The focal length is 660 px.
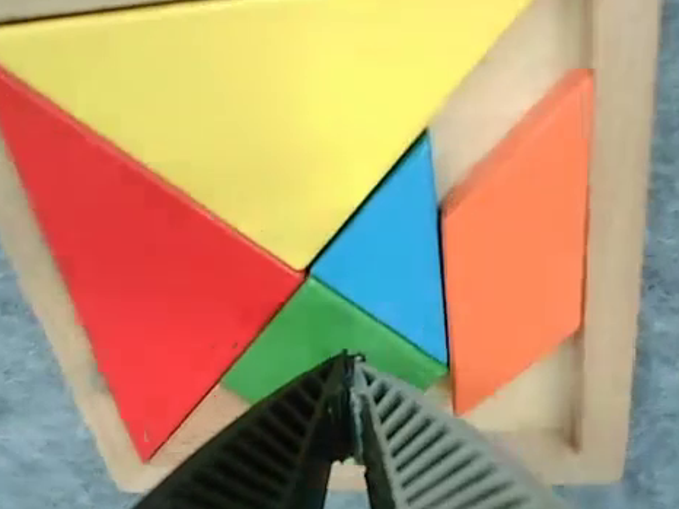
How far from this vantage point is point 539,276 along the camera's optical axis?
0.398 ft

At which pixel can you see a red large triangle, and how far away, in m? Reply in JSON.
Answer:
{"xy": [130, 280], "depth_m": 0.132}

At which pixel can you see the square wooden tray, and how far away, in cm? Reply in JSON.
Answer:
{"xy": [624, 222], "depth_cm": 11.5}

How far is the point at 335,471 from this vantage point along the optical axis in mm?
150

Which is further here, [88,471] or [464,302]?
[88,471]

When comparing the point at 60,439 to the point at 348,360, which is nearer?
the point at 348,360

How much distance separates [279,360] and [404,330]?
0.089 feet

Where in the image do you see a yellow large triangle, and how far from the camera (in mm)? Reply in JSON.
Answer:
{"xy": [276, 104], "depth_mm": 111}

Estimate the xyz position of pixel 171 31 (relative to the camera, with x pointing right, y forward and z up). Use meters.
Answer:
(-0.027, 0.108, 0.035)

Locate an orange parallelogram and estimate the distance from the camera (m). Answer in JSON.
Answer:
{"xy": [515, 250], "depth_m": 0.119}

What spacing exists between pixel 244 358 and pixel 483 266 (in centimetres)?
5.3

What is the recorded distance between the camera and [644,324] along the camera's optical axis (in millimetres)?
133

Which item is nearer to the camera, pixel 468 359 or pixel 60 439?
pixel 468 359

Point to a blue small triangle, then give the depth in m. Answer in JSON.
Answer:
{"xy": [385, 264], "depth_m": 0.123}

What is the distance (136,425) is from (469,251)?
8.6 cm

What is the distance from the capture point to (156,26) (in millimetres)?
108

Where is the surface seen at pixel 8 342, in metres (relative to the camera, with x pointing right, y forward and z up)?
(-0.076, 0.156, -0.020)

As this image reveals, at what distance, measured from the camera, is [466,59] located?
0.10 meters

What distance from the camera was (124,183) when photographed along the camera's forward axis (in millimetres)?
121

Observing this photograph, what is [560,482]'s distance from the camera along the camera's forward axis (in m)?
0.15

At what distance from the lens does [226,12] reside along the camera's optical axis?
0.11 metres
